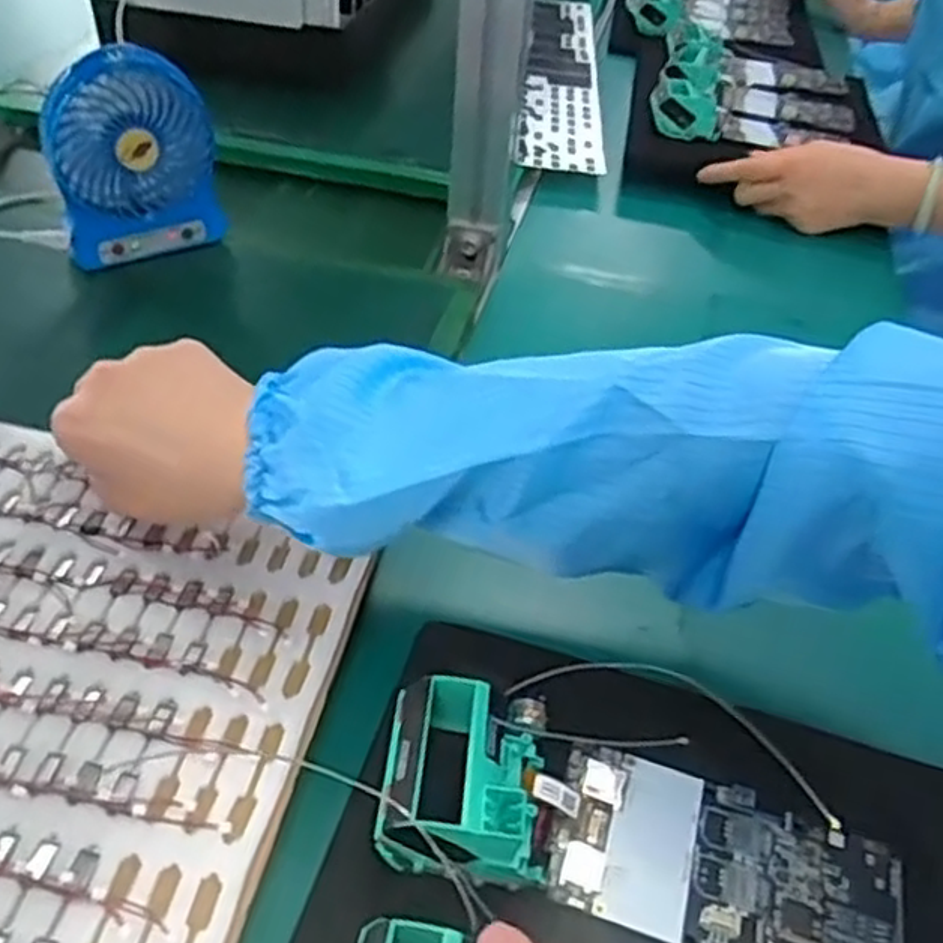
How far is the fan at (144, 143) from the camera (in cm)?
60.6
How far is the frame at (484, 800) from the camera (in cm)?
35.5
